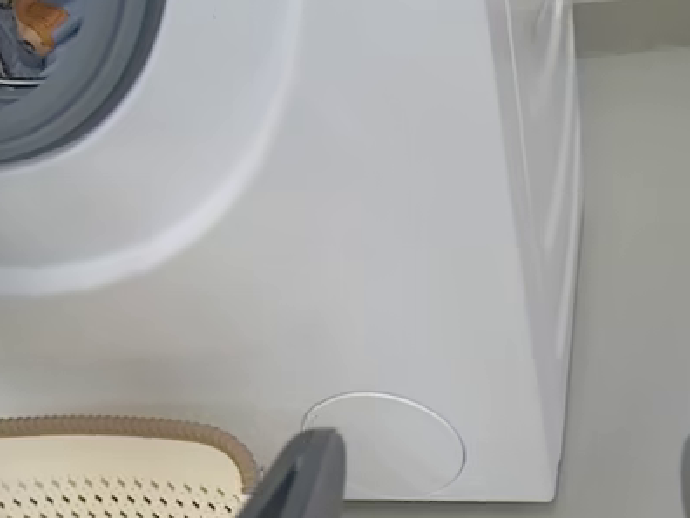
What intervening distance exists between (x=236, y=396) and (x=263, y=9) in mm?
242

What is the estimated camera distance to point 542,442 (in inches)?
19.33

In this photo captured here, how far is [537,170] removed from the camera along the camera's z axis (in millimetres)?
453

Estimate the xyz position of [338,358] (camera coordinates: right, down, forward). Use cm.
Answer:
(-0.2, 5.7, 49.0)

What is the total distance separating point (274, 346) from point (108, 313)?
96mm

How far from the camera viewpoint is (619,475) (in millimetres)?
557

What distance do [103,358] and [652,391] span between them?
0.379 m

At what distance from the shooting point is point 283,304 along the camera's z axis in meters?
0.474

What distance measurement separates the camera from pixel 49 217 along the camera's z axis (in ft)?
1.641

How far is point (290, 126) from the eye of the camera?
0.403 metres

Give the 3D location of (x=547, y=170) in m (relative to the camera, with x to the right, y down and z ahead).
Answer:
(0.122, -0.053, 0.507)

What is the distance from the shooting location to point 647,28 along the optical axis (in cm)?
103.6

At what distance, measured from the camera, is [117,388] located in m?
0.553

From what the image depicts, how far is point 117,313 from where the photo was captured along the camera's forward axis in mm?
511

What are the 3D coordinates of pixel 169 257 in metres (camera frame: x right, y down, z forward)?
(-0.090, 0.000, 0.474)

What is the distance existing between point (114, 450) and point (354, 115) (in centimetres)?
27.5
